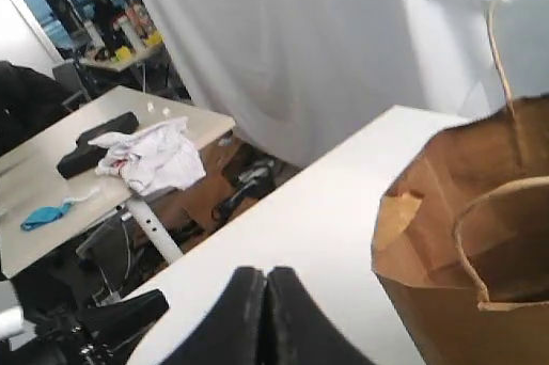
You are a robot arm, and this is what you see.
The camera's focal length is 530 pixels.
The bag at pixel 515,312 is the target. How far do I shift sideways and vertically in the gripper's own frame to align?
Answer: Right 11.8cm, down 6.6cm
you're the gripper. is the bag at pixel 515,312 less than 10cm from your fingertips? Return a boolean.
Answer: False
